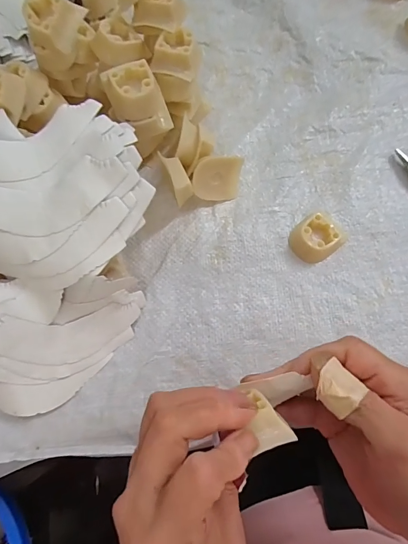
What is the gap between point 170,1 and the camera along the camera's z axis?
0.926 ft

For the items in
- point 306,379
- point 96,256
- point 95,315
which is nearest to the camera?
point 306,379

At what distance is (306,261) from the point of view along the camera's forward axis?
304mm

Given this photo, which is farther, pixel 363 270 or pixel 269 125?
pixel 269 125

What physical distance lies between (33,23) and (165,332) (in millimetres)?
262

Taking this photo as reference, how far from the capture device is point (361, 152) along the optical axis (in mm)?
338

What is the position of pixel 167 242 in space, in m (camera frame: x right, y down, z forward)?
(-0.033, -0.027, 0.314)

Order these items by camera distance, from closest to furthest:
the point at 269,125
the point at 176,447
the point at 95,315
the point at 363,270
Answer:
the point at 176,447 < the point at 95,315 < the point at 363,270 < the point at 269,125

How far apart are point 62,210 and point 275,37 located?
0.312 metres

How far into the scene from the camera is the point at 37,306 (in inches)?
10.02

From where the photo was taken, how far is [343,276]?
11.94 inches

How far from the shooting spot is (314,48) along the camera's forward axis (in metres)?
0.370

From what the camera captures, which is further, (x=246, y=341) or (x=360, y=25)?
(x=360, y=25)

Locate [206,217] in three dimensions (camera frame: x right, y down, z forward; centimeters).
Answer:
(0.2, -5.0, 31.8)

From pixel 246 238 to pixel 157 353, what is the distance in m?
0.127

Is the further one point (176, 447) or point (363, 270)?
point (363, 270)

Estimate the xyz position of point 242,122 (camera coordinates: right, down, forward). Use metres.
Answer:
(0.039, -0.151, 0.354)

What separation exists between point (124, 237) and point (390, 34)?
0.373 m

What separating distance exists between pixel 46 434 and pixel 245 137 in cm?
31.6

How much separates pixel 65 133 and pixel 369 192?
0.865 ft

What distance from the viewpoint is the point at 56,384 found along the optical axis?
0.269 metres

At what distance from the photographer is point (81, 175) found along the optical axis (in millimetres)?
238

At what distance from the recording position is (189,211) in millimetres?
322
